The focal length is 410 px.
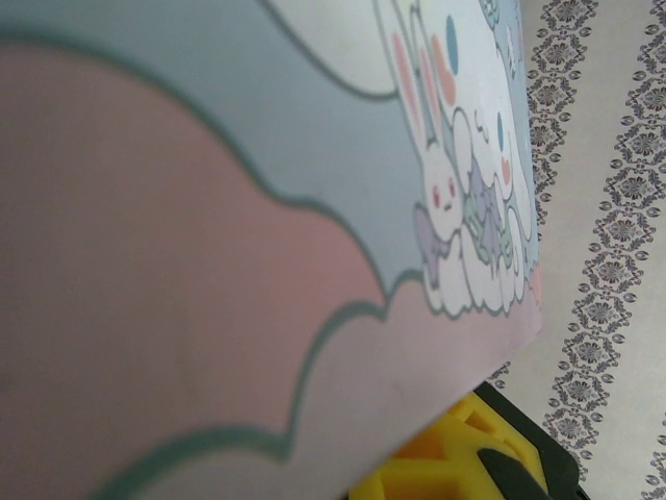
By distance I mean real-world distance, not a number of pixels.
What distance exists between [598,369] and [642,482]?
0.514 feet

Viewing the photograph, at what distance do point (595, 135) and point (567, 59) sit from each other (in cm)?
12.0

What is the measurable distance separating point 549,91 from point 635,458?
21.02 inches

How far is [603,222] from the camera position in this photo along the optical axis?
22.52 inches

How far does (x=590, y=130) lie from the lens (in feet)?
1.896

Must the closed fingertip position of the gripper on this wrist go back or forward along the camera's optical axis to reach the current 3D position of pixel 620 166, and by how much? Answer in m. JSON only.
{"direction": "forward", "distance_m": 0.468}

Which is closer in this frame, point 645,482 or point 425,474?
point 425,474

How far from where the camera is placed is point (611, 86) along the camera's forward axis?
56.6 centimetres

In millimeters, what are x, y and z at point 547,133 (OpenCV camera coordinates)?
(330, -178, 604)

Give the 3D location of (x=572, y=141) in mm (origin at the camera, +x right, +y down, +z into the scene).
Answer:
(358, -163, 589)

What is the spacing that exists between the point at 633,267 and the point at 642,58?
283mm

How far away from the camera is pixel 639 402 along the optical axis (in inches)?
21.83

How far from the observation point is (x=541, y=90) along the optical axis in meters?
0.607

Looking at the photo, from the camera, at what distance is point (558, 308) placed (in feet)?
1.970

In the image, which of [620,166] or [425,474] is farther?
[620,166]

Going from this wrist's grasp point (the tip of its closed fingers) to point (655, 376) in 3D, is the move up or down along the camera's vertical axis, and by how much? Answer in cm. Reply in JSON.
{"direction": "down", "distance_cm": 13.2}

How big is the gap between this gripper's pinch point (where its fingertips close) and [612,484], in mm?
692

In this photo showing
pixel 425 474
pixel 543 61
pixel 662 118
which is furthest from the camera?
pixel 543 61

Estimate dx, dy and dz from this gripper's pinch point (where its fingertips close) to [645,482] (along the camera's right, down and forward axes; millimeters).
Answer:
(435, 279, 460)

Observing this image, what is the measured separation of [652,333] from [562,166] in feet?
0.851

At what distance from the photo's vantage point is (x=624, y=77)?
0.558 metres

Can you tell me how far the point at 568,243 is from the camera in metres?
0.593

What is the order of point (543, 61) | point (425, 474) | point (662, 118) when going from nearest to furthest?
1. point (425, 474)
2. point (662, 118)
3. point (543, 61)

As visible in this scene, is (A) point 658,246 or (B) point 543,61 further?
(B) point 543,61

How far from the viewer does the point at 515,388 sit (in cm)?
63.0

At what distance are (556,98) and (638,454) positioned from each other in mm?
514

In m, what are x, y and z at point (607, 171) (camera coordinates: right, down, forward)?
(0.395, -0.115, 0.569)
